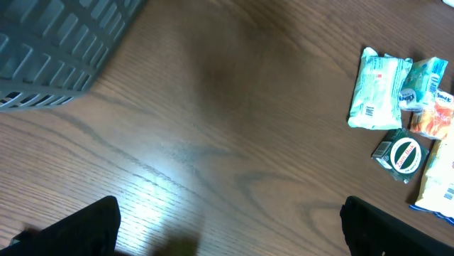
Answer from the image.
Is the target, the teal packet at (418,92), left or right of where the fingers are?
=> Right.
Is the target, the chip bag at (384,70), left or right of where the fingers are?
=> Right.
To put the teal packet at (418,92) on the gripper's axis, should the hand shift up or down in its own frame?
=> Down.
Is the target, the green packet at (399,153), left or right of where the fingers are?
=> Right.
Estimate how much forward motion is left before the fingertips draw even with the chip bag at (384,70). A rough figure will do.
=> 27 cm.
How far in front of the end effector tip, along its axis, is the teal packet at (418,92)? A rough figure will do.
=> 25 cm.
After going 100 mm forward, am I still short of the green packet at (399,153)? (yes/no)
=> Yes.
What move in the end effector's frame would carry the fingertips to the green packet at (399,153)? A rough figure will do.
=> Right 27 cm, down 12 cm and forward 23 cm.
